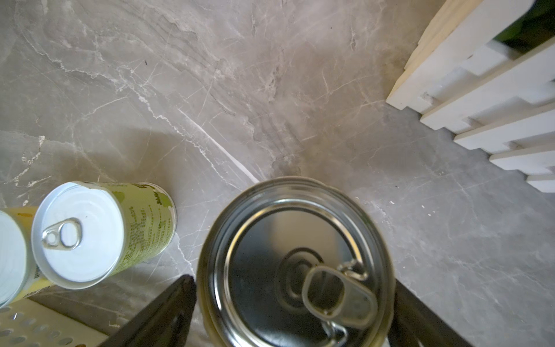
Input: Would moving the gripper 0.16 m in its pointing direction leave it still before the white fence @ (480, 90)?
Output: nope
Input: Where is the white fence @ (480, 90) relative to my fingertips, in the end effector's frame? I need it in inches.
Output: Move 5.2 in to the right, 3.0 in up and 3.1 in forward.
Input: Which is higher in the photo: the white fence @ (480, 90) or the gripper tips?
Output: In the photo, the white fence @ (480, 90) appears higher than the gripper tips.
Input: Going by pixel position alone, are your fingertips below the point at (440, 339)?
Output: Nope.
